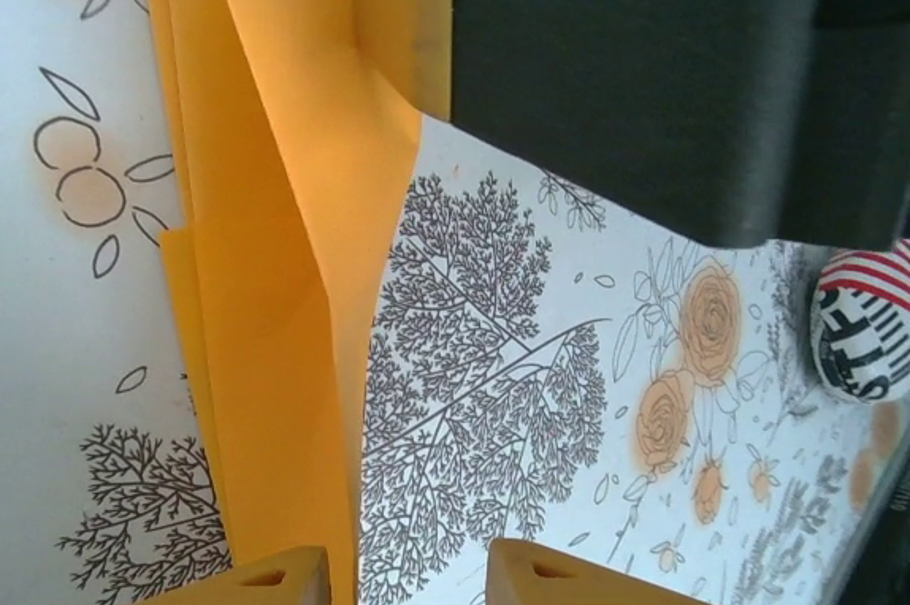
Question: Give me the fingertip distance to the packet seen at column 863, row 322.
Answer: The packet seen at column 863, row 322 is 21.3 cm away.

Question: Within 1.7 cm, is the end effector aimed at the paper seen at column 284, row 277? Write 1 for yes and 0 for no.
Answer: 0

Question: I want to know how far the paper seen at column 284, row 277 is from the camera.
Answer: Estimated at 10.8 cm.

